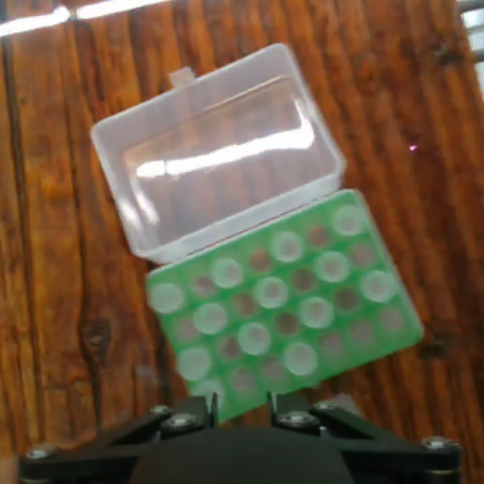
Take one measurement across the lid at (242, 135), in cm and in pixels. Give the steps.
Real size ≈ 15.8 cm
Endpoints: (113, 193), (313, 105)
Size in the image = sqrt((313 - 113)^2 + (193 - 105)^2) = 219 px
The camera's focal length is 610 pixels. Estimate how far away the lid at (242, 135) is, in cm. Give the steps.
Distance = focal length * real size / size in the image = 610 * 15.8 / 219 = 44.0 cm
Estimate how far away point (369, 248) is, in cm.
29.6
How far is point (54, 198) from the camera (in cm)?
44.9
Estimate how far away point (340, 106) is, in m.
0.439
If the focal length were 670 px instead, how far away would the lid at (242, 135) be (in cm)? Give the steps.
Distance = focal length * real size / size in the image = 670 * 15.8 / 219 = 48.3 cm
